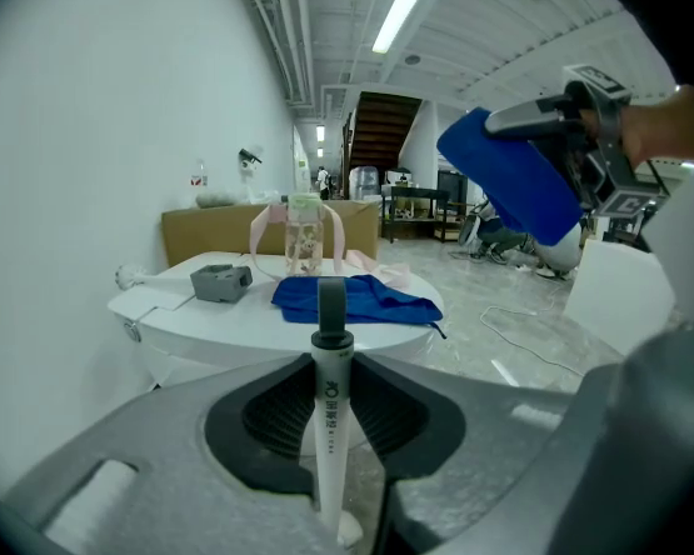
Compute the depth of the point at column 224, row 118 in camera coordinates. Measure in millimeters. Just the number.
837

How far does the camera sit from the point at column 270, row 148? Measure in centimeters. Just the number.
192.3

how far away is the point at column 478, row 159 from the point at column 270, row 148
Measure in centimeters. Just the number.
255.0

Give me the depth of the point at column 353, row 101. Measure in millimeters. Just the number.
2802

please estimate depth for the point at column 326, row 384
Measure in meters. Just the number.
0.102

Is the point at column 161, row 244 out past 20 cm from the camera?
Yes

